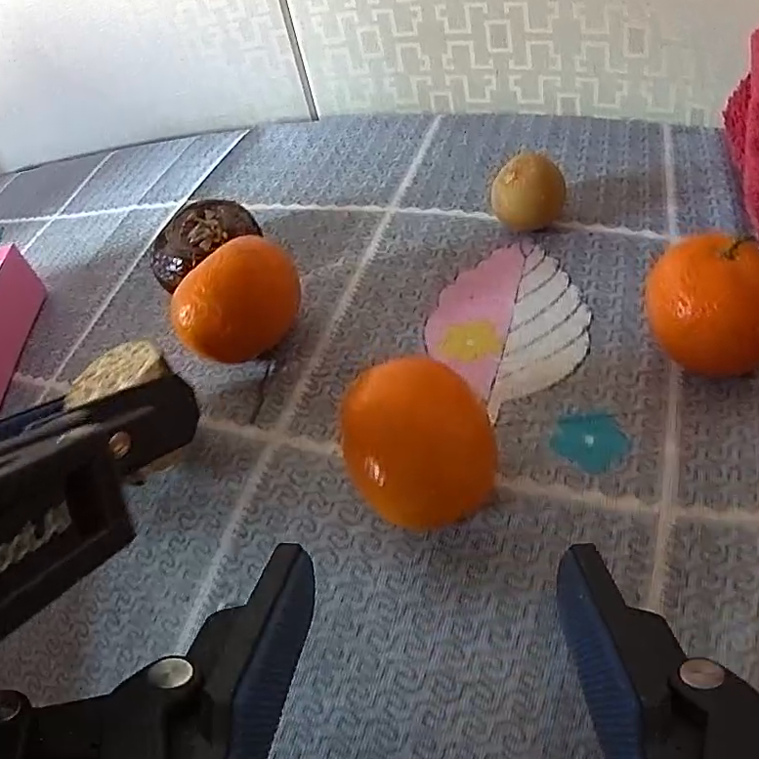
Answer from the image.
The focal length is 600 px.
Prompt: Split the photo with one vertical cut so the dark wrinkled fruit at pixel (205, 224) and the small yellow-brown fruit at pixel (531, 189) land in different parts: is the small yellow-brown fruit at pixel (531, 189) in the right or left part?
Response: Right.

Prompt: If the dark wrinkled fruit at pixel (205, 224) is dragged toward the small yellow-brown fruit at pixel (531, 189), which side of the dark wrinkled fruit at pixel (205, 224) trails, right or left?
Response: Left.

